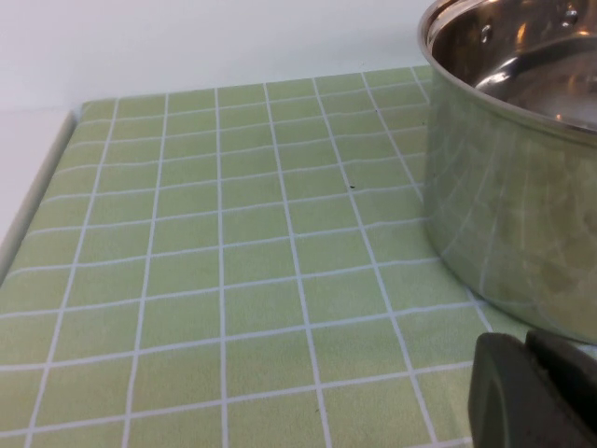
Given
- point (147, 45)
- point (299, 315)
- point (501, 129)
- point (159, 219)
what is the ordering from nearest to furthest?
point (501, 129) → point (299, 315) → point (159, 219) → point (147, 45)

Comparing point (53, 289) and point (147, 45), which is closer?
point (53, 289)

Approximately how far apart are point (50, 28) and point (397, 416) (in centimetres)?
47.4

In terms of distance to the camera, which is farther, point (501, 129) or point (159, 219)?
point (159, 219)

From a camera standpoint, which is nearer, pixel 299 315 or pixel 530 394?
pixel 530 394

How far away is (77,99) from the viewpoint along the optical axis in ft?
1.913

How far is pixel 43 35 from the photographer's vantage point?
1.770 feet

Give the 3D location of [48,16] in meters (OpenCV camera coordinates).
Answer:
(-0.230, -0.200, 0.529)

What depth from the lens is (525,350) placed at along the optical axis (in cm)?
10.1

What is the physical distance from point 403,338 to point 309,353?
0.175ft

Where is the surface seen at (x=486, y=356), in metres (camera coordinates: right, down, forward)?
(0.035, 0.023, 0.103)

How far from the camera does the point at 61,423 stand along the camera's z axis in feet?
0.955

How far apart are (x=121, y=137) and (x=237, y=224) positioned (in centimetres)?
18.1

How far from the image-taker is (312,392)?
29.4cm

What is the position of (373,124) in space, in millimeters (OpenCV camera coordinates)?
(69, -95, 499)

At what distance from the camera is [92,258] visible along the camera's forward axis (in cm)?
39.0

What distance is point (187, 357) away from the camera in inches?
12.51

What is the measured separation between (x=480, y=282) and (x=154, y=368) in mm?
189

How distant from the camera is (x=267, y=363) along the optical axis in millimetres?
310

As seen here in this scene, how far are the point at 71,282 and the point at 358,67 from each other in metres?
0.360

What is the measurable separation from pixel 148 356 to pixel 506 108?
0.226 m

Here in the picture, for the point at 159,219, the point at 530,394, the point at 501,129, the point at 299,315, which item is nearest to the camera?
the point at 530,394

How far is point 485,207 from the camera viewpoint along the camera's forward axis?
28.9cm
